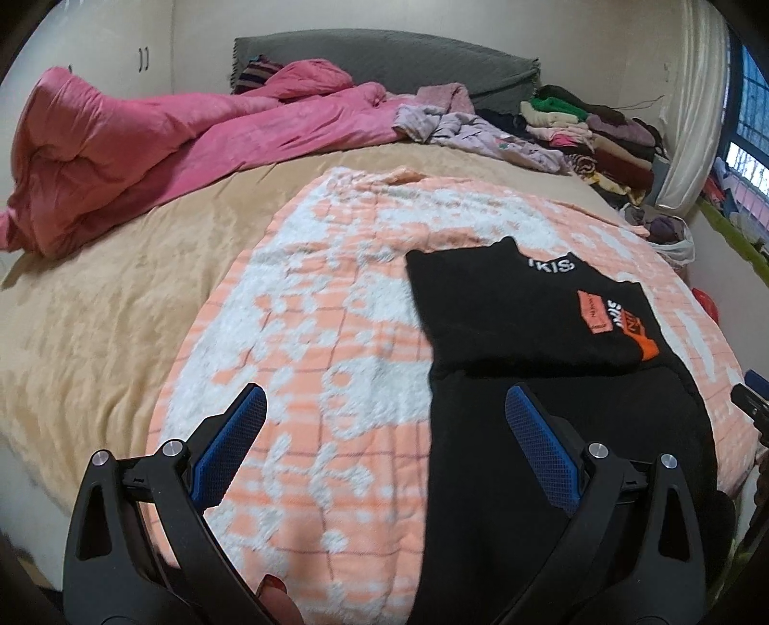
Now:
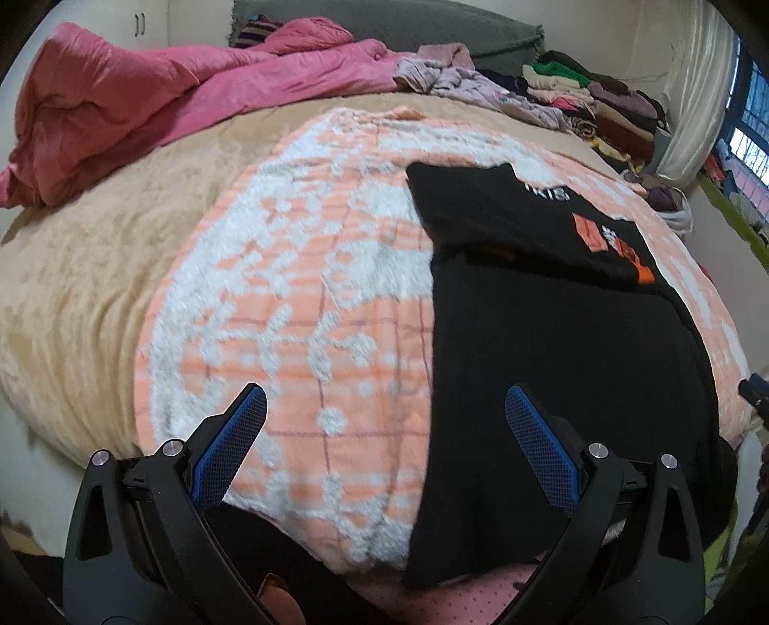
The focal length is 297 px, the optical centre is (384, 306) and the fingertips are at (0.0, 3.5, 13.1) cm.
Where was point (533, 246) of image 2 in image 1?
[533, 351]
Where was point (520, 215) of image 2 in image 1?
[521, 308]
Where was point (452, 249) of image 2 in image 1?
[451, 367]
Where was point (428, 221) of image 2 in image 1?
[427, 329]
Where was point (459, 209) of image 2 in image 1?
[458, 313]
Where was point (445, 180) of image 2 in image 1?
[445, 271]
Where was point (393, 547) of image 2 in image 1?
out of view
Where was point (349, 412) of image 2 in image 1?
[349, 534]
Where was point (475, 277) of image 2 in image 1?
[473, 394]
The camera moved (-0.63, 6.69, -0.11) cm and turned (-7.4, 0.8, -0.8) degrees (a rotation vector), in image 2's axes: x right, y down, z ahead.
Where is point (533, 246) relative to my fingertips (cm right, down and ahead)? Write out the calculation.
Same point in image 1: (533, 351)
Lens distortion: too large to triangulate
Estimated depth ≈ 24.3 cm
Right of the camera ≈ 13.6 cm
Down from the camera ≈ -5.4 cm
Offset = (right, down, depth) − fingertips = (13.6, -5.4, 24.3) − (0.0, 3.5, 13.1) = (13.6, -8.9, 11.2) cm
Would closing now pinch that exact spot? no
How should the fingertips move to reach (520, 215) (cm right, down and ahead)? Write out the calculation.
Same point in image 1: (521, 308)
Lens distortion: too large to triangulate
Estimated depth ≈ 29.7 cm
Right of the camera ≈ 15.3 cm
Down from the camera ≈ -10.2 cm
Offset = (right, down, depth) − fingertips = (15.3, -10.2, 29.7) − (0.0, 3.5, 13.1) = (15.3, -13.7, 16.6) cm
Would closing now pinch that exact spot? no
